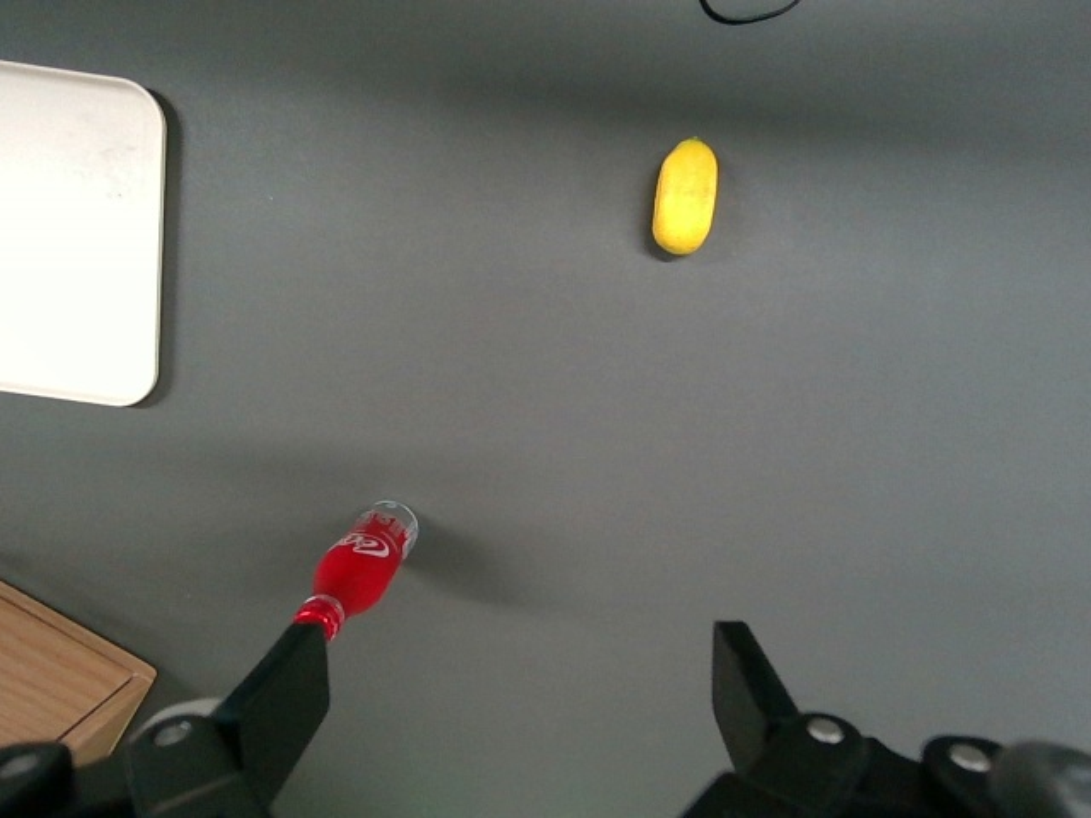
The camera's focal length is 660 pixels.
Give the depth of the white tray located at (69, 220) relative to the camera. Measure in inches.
Roughly 21.5in from the viewpoint.
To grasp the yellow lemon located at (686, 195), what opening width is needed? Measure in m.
I'd say 0.047m.
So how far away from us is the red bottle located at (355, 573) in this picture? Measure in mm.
Maybe 462mm.
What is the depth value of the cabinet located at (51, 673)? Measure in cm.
55.1cm from the camera.
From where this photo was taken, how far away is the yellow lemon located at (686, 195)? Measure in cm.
The camera is 49.8cm from the yellow lemon located at (686, 195).
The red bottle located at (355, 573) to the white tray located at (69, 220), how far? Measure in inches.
Close to 15.4in.
